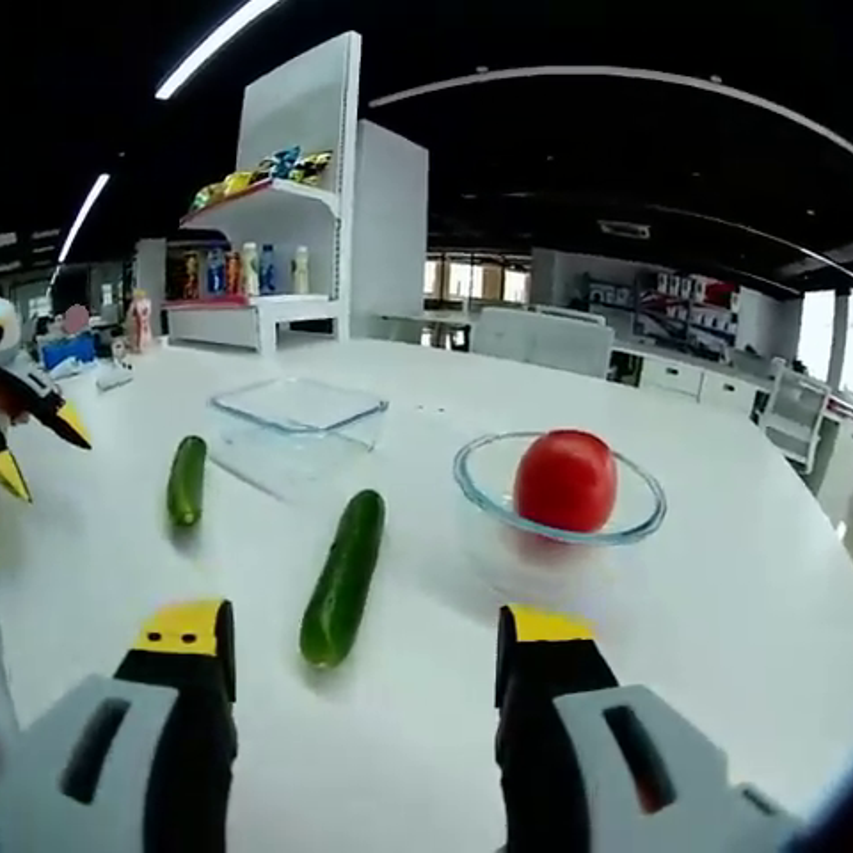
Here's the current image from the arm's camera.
Prompt: Would denying that the tomato at column 566, row 475 is to the left of the cucumber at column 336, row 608 be a mistake?
Response: no

Prompt: If tape were laid horizontally from the left edge of the picture, which would it reach using less tape, the cucumber or the tomato at column 566, row 475?
Response: the cucumber

